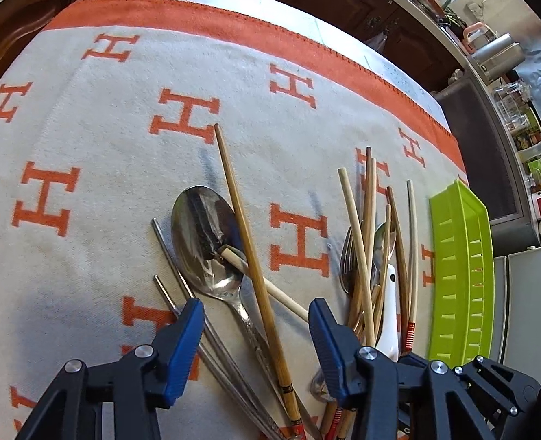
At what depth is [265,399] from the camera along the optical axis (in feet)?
0.429

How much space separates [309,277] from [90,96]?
8.31 inches

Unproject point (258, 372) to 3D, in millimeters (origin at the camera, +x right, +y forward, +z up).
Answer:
(-6, 135, -94)

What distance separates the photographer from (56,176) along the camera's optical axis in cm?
11.4

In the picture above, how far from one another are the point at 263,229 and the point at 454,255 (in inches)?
8.28

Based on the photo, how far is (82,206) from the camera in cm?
11.8

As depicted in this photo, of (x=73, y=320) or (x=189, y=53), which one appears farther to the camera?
(x=189, y=53)

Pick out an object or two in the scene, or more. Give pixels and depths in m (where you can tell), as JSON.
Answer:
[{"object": "cluttered counter", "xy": [519, 100]}, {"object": "bamboo chopstick", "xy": [250, 259], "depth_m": 0.135}, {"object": "orange-and-white cloth", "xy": [100, 193], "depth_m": 0.125}, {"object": "large metal spoon", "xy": [206, 242], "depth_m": 0.125}, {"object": "green tray", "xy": [458, 266], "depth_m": 0.204}]

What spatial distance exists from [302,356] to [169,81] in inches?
8.86

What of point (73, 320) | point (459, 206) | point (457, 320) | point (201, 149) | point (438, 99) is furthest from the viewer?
point (438, 99)

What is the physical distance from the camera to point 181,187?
5.78 inches

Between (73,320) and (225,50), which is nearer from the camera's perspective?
(73,320)

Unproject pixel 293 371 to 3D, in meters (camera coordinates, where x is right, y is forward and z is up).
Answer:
(0.017, 0.144, -0.099)

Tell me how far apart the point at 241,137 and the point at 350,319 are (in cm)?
15.3

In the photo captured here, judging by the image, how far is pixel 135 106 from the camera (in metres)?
0.147

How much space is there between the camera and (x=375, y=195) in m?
0.197

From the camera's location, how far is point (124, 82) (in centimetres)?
14.8

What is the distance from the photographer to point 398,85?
0.340m
